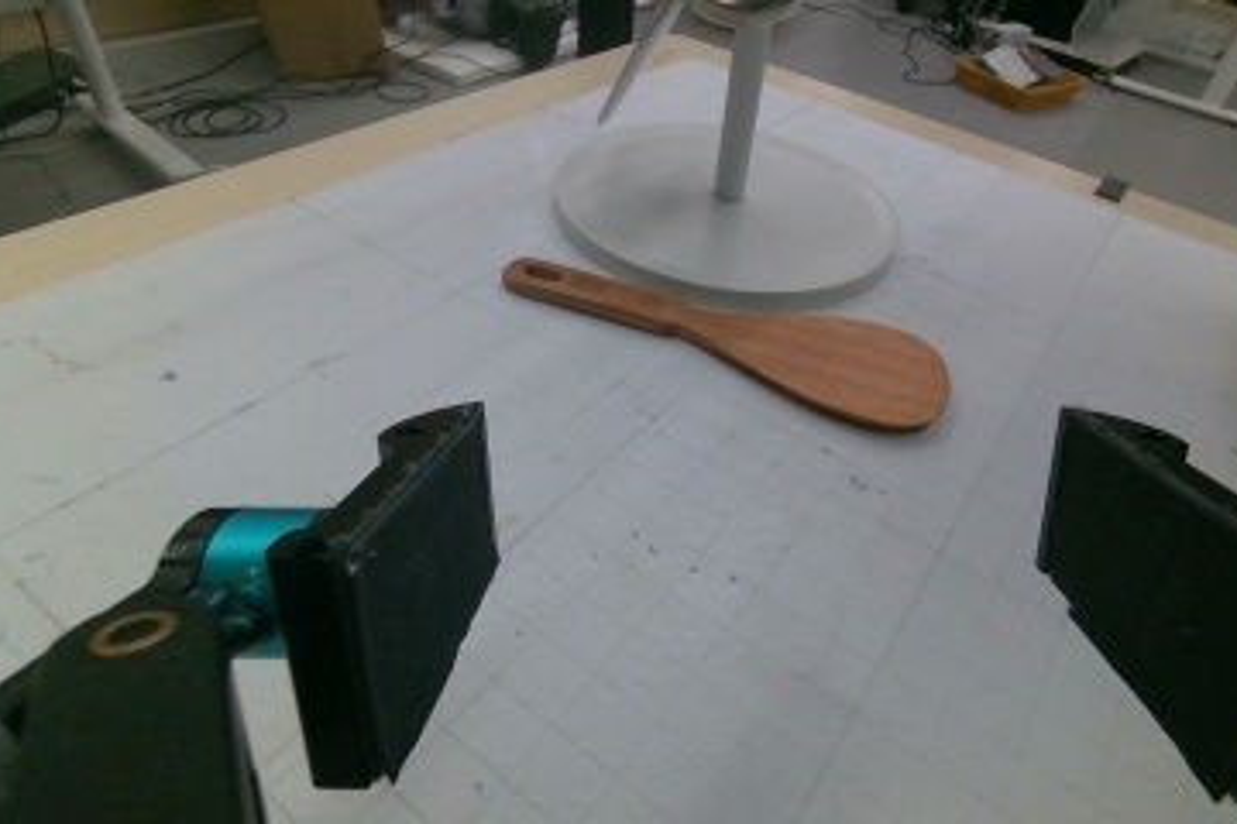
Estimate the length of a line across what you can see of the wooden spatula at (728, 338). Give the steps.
Physical size ~ 21.4 cm
Edges: (508, 284), (945, 393)
Size in pixels = sqrt((945 - 508)**2 + (393 - 284)**2) = 450 px
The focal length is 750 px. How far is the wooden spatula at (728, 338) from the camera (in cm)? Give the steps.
Depth = focal length * physical size / size in pixels = 750 * 21.4 / 450 = 35.7 cm
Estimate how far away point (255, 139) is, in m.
1.643
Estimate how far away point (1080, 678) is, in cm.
24.8
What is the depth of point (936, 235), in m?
0.472
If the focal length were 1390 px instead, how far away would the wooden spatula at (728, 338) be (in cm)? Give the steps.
Depth = focal length * physical size / size in pixels = 1390 * 21.4 / 450 = 66.1 cm
